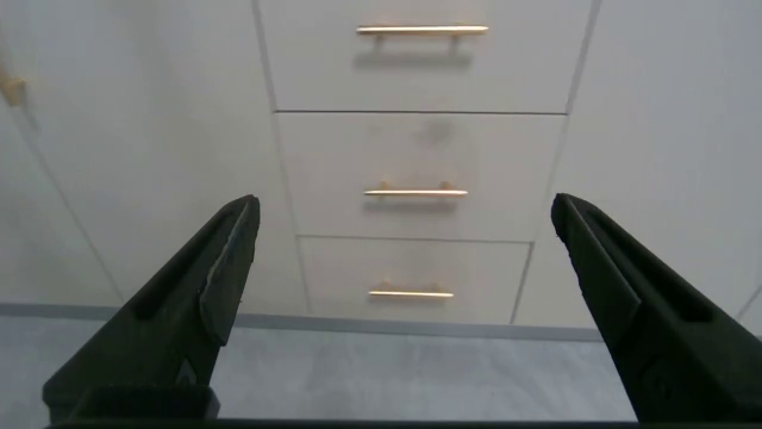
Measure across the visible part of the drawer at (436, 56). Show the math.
Physical span ≈ 39.8 cm
Edges: (268, 56), (578, 56)
Apparent span = 578 - 268 = 310 px
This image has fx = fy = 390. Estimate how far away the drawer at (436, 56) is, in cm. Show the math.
Distance from the camera = focal length · physical span / apparent span = 390 · 39.8 / 310 = 50.1 cm
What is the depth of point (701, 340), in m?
0.072
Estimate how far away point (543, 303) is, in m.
0.777
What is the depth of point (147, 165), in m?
0.627
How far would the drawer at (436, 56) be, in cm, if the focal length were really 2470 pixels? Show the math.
Distance from the camera = focal length · physical span / apparent span = 2470 · 39.8 / 310 = 317.1 cm
